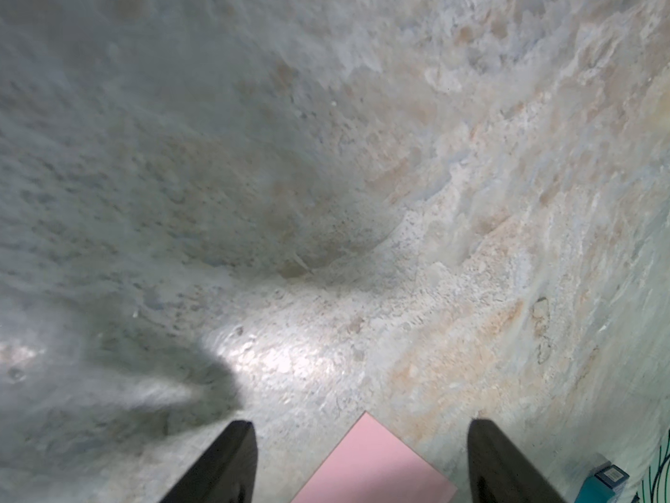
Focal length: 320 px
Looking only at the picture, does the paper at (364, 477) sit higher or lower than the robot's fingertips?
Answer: In the picture, the paper at (364, 477) appears lower than the robot's fingertips.
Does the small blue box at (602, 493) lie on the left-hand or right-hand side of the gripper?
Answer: right
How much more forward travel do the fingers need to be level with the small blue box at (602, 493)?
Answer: Around 0.149m to go.
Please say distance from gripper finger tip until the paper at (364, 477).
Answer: Approximately 0.078m.
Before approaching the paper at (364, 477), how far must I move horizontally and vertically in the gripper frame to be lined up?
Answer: Move the gripper 0.001m to the right and 0.071m down.
